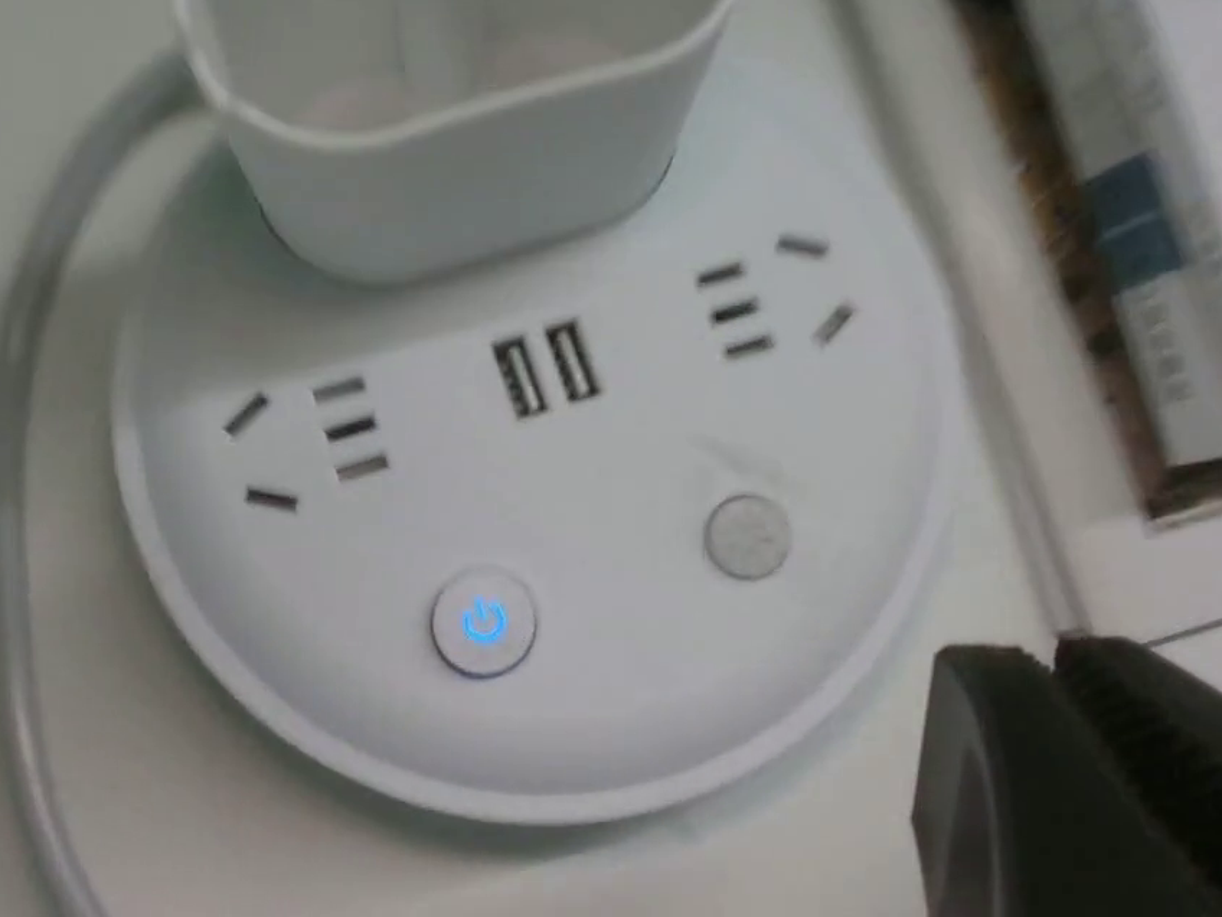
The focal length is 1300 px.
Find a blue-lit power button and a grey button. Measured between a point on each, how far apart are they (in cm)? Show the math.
Blue-lit power button: at (484, 622), depth ≈ 19.9 cm
Grey button: at (745, 534), depth ≈ 20.6 cm
Gap in the image plane ≈ 4.3 cm
Depth gap = 20.6 - 19.9 = 0.7 cm
Total distance = sqrt(gap in the image plane^2 + depth gap^2) = sqrt(4.3^2 + 0.7^2) = 4.4 cm
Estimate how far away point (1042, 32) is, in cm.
24.8
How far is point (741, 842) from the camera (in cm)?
22.8
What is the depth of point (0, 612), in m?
0.23
